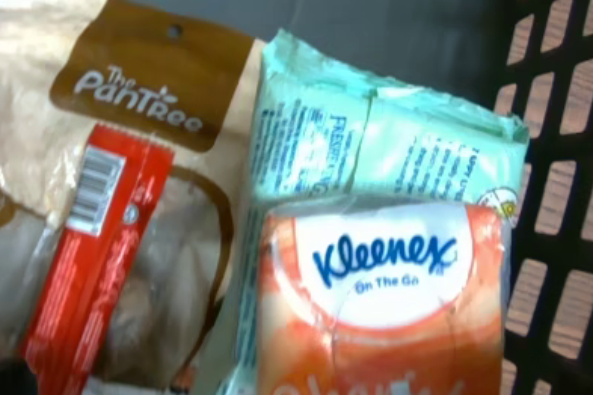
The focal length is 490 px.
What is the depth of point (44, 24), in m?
0.208
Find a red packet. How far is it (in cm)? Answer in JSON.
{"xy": [127, 165], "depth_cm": 19.5}
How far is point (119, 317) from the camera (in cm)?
19.9
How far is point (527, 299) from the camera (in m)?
0.168
